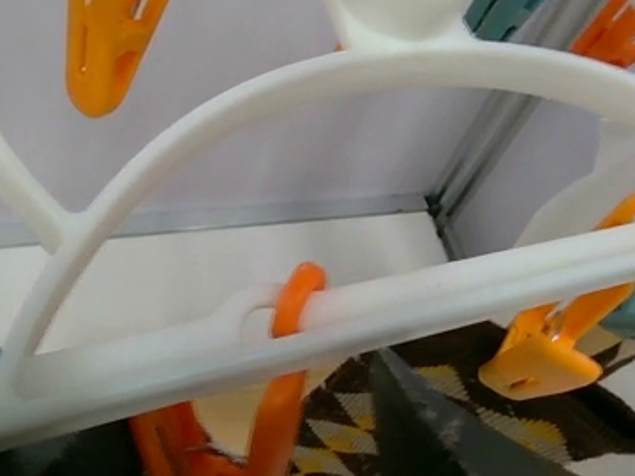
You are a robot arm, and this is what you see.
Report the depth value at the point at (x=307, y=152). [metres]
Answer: The camera is 0.671 metres from the point at (x=307, y=152).
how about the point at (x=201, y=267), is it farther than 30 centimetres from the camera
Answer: yes
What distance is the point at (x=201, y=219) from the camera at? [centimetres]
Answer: Close to 68.1 centimetres.
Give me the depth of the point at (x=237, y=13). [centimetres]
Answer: I'd say 50.7 centimetres.
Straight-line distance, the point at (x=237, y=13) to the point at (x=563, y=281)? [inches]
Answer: About 17.3 inches.
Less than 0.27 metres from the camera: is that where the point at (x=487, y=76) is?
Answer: yes
